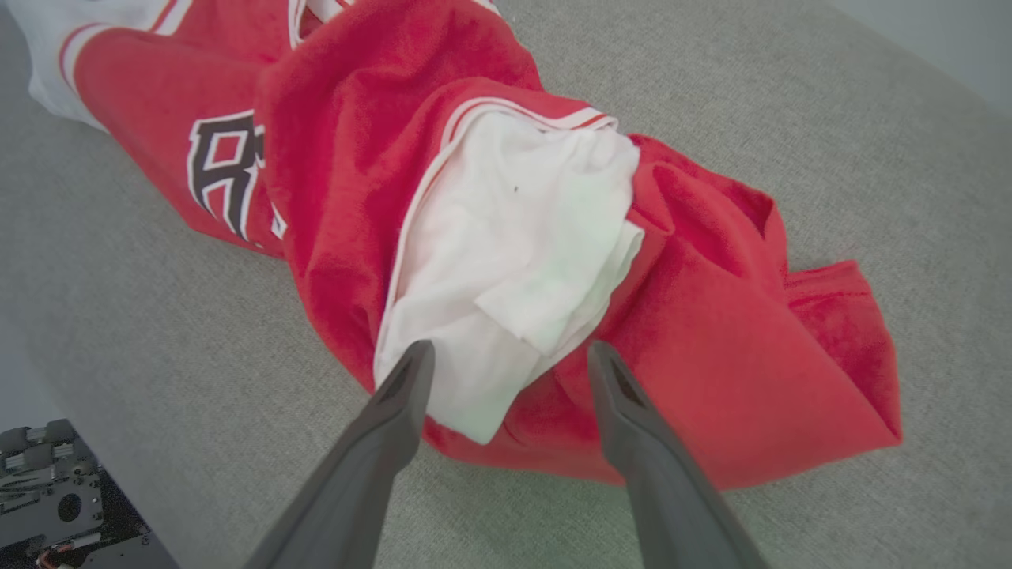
[request] How wide is the white cloth near (522, 242) from the gripper's point of view, in cm? Leave out the unit.
[reply] 6.5
[request] Guess the length of the white cloth near (522, 242). Report lengths in cm. Leave out the unit.
[reply] 9.6
[request] In this picture, how far from the camera is the white cloth near (522, 242), in cm? Leave out the unit.
[reply] 11.0
[request] In the actual world, the white cloth near (522, 242) is how far from the garment near (286, 115), in cm? Leave out the unit.
[reply] 8.2
